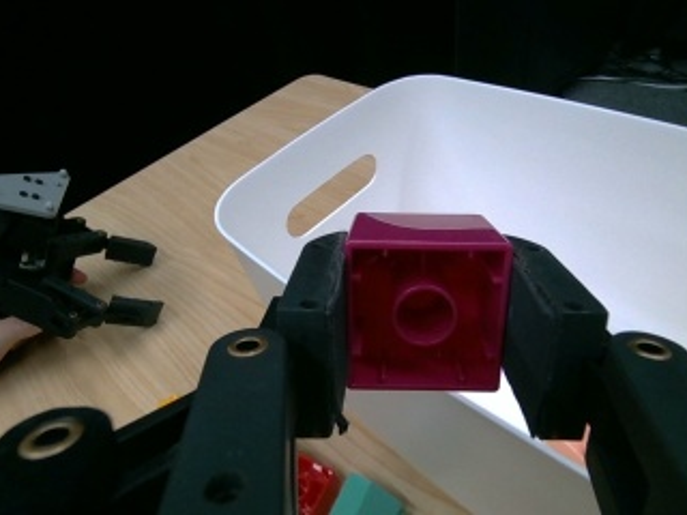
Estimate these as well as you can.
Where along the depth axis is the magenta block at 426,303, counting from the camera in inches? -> 3.8
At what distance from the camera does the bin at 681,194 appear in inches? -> 9.0
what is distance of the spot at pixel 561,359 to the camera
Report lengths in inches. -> 2.8
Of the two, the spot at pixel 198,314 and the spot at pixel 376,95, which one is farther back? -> spot at pixel 198,314
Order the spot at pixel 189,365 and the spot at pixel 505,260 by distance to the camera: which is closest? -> spot at pixel 505,260
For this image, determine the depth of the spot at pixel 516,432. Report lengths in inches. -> 5.2
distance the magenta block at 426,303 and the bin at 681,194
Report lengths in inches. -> 8.3
